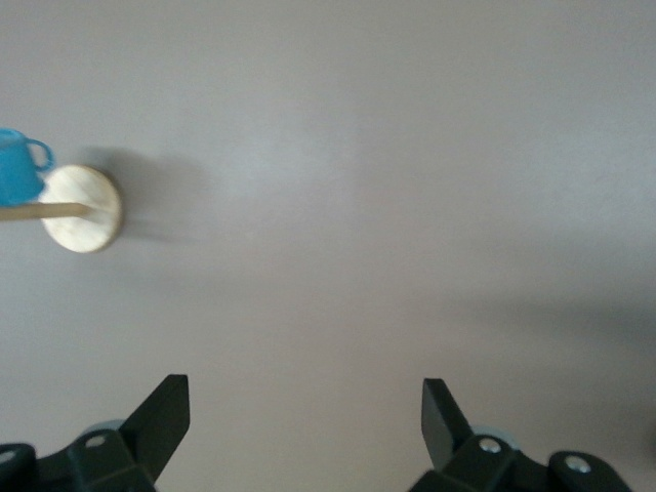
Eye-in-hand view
Question: Guess how far the teal mug @ (17, 169) is from the lens. In millimetres, please. Return JSON.
Answer: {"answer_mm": 452}

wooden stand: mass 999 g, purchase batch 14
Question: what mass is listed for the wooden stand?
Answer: The wooden stand's listed mass is 999 g.

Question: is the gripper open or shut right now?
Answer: The gripper is open, with a wide gap between its fingers.

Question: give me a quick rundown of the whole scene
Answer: A mostly bare, pale grey surface fills the view, with soft shadows on it. At the left edge there's a blue mug by a wooden stand with a round base and a rod. Two black gripper fingers come in from the bottom.

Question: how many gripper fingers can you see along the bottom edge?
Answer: Two gripper fingers.

